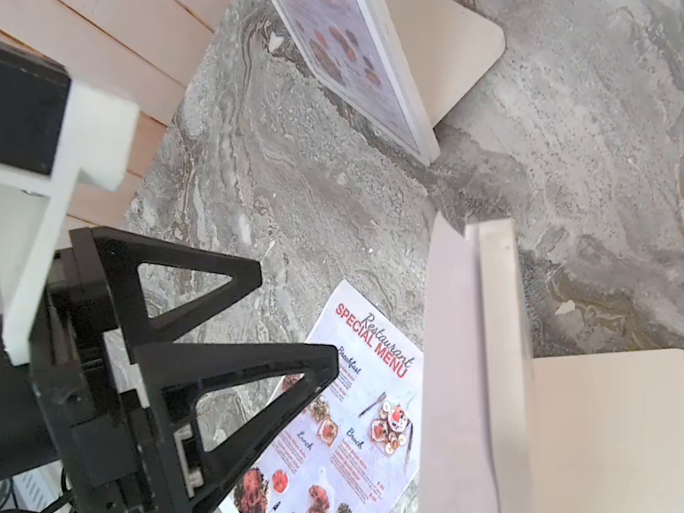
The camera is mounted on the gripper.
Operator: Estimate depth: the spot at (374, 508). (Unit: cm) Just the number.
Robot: 36.0
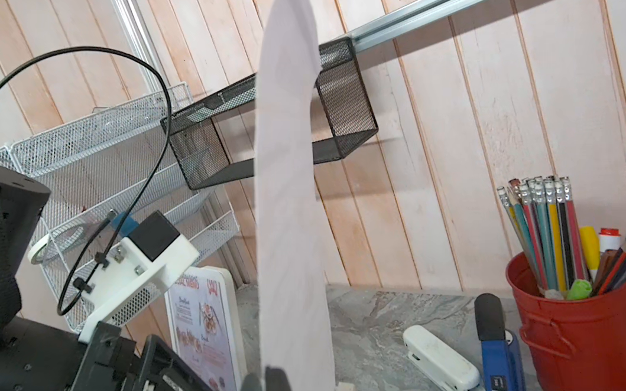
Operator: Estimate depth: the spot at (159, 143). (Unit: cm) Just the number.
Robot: 71.8
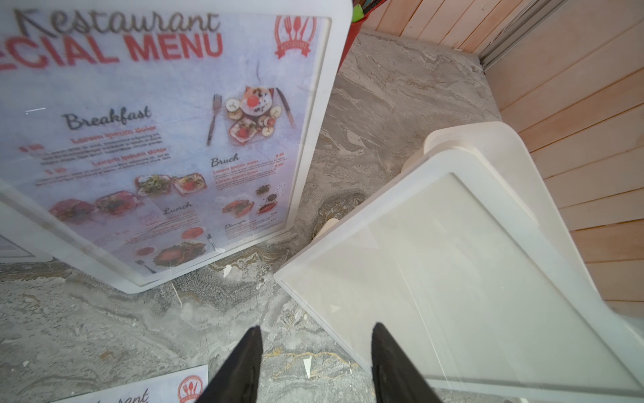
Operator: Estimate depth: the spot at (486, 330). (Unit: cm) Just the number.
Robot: 13.0
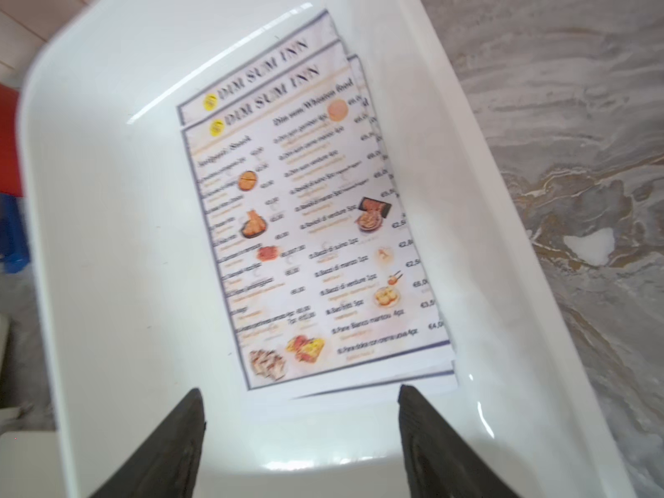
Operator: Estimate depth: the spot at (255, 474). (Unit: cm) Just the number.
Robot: 19.8
